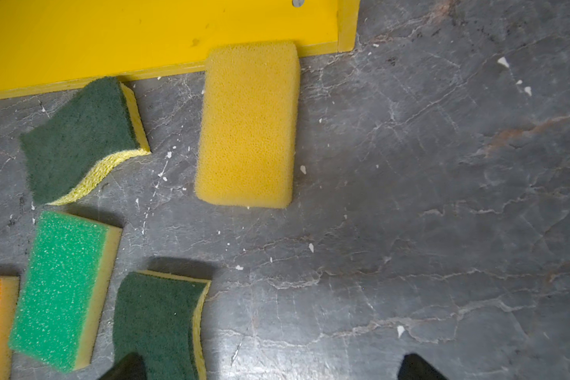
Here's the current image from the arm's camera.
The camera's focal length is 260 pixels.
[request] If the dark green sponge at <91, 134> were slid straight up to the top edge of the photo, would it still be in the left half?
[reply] yes
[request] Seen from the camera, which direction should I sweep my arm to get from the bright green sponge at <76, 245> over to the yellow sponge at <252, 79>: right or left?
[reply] right
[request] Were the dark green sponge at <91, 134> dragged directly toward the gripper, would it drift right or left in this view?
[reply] right
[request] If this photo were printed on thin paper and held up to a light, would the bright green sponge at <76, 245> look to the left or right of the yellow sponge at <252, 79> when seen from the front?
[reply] left
